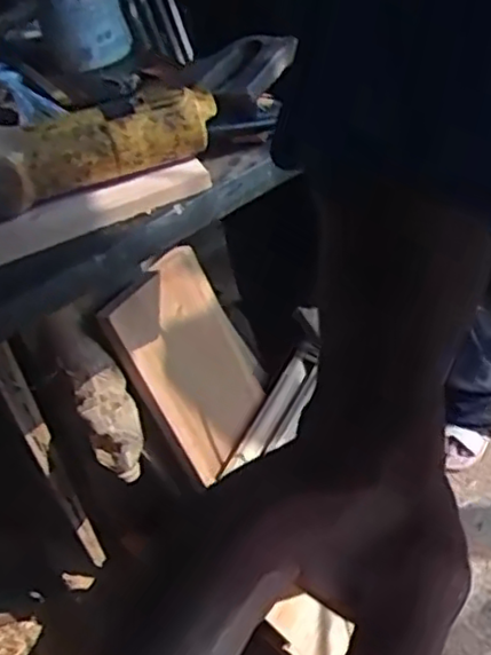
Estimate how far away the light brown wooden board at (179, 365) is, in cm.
103.3
